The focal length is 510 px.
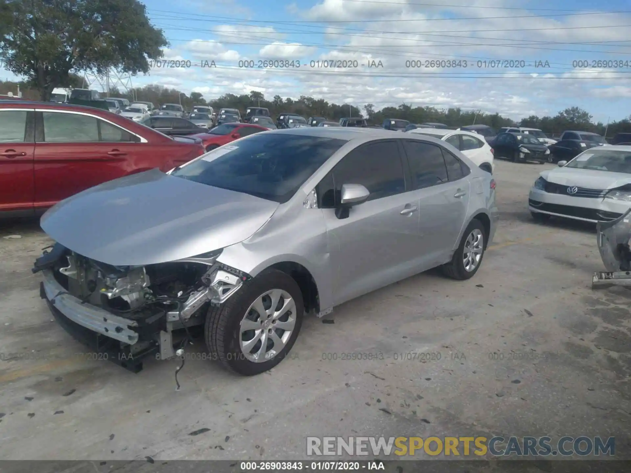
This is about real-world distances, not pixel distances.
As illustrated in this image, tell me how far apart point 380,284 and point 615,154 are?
728 centimetres

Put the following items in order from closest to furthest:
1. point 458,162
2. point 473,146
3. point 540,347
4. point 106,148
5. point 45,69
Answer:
point 540,347 → point 458,162 → point 106,148 → point 473,146 → point 45,69

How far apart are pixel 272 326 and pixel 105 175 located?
417cm

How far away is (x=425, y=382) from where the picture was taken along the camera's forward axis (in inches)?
146

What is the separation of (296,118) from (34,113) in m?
28.7

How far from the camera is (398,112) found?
53156 millimetres

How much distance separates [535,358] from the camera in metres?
4.17

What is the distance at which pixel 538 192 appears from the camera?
938cm

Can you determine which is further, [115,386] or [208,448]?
[115,386]

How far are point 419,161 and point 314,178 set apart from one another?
153cm

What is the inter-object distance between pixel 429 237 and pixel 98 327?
3.15 meters

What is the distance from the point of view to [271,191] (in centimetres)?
396

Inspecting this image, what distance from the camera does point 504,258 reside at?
7012 mm

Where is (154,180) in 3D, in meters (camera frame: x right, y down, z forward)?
(-1.37, -0.48, 4.36)

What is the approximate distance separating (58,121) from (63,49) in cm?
2335

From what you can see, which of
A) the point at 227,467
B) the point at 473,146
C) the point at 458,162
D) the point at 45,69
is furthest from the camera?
the point at 45,69

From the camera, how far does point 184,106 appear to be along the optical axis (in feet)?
193

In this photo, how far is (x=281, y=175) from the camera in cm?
414

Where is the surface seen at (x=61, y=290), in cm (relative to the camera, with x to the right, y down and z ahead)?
(-177, 38, 358)

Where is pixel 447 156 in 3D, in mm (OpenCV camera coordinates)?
(1430, -869, 5527)

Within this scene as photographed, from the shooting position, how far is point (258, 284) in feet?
11.1

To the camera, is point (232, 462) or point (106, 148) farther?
point (106, 148)
